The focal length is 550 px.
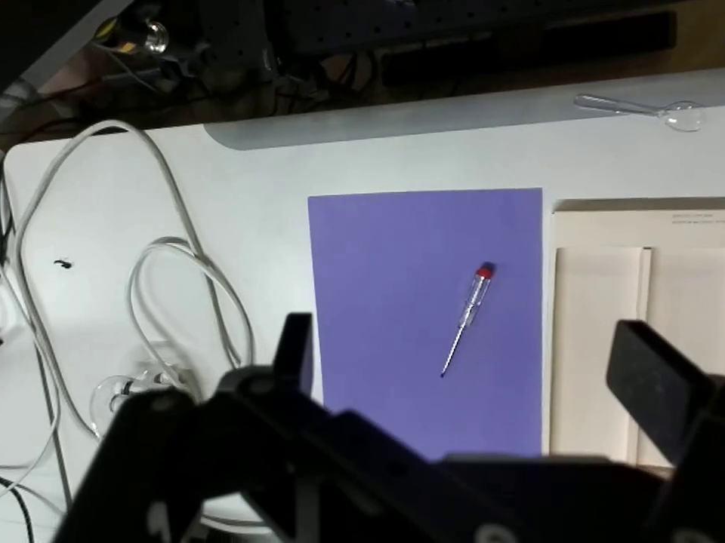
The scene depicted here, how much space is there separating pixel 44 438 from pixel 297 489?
89.7cm

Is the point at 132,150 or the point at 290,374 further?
the point at 132,150

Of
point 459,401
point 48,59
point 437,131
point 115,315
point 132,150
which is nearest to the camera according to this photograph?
point 48,59

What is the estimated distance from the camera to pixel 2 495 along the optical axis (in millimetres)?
878

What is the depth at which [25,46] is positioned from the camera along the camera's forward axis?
0.953ft

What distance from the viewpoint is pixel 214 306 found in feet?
2.311

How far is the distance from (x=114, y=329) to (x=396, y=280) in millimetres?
404

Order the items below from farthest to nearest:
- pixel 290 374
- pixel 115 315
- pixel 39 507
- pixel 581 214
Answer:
pixel 39 507, pixel 115 315, pixel 581 214, pixel 290 374

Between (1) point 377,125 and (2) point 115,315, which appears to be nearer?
(1) point 377,125

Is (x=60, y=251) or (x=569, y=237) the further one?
(x=60, y=251)

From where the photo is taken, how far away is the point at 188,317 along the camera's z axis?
2.369 ft

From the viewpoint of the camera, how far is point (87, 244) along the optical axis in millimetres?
738

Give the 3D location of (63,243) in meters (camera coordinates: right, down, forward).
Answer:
(-0.404, -0.038, 0.748)

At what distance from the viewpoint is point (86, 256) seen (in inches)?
29.23

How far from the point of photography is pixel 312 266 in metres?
0.660

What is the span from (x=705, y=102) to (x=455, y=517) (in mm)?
573

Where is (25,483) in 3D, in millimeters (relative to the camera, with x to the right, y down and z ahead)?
(-527, 332, 864)

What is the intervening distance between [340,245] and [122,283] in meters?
0.311

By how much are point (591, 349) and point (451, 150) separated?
0.259 m

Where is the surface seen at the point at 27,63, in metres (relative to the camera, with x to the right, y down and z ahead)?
(-0.175, -0.109, 0.291)

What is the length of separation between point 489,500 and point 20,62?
1.060 feet

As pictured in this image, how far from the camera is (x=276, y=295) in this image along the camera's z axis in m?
0.682

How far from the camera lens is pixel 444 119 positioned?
0.586 metres
